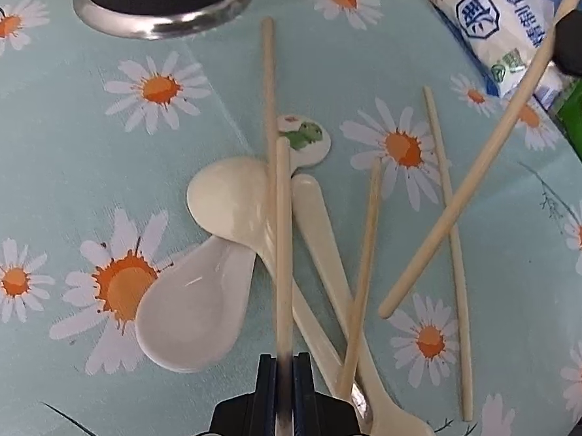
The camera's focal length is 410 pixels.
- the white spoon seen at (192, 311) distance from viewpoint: 13.9 centimetres
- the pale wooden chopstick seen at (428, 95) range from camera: 22.8 centimetres
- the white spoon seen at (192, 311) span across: 3.6 centimetres
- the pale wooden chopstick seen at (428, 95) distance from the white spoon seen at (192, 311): 19.5 centimetres
